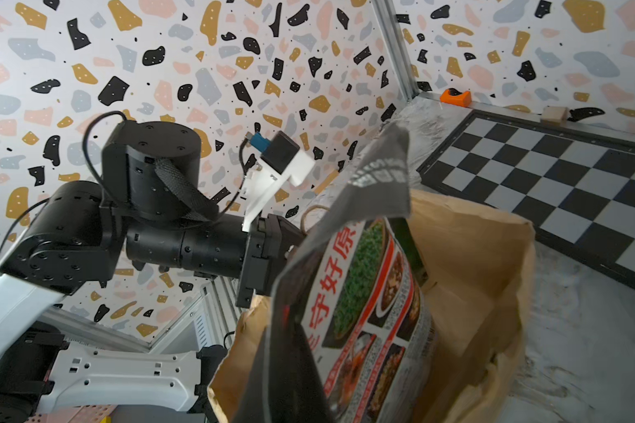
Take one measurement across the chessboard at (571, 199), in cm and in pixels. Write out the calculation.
Real size ≈ 16.9 cm
Edge pixels: (548, 246), (599, 144)
Size in the image = √((599 - 548)² + (246 - 144)²) = 114 px
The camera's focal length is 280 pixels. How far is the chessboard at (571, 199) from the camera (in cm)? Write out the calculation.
Distance from the camera = focal length · real size / size in the image = 280 · 16.9 / 114 = 41.5 cm
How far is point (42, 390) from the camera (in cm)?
32.1
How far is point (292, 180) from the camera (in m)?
0.259
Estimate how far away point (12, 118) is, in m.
0.481
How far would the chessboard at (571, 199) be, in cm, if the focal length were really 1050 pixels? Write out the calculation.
Distance from the camera = focal length · real size / size in the image = 1050 · 16.9 / 114 = 155.7 cm
